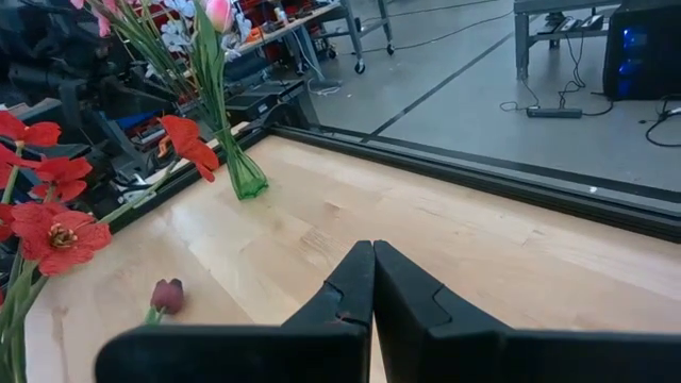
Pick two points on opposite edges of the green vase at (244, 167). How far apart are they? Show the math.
Actual size ≈ 10.9 cm
Edge pixels: (234, 137), (254, 197)
Apparent size = √((254 − 234)² + (197 − 137)²) = 63 px
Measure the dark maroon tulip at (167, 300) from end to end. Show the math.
Actual size ≈ 3.7 cm
Edge pixels: (167, 282), (167, 313)
Apparent size = 313 − 282 = 31 px
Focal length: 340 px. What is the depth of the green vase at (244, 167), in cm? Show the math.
Distance = focal length × actual size / apparent size = 340 × 10.9 / 63 = 58.8 cm
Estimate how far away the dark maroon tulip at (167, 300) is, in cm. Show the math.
Distance = focal length × actual size / apparent size = 340 × 3.7 / 31 = 40.6 cm
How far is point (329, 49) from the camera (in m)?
4.52
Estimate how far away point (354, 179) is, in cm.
55.0
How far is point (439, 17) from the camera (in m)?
4.37
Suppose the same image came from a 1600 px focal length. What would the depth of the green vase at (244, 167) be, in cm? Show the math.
Distance = focal length × actual size / apparent size = 1600 × 10.9 / 63 = 276.8 cm
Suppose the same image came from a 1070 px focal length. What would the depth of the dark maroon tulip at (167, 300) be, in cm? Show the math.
Distance = focal length × actual size / apparent size = 1070 × 3.7 / 31 = 127.7 cm
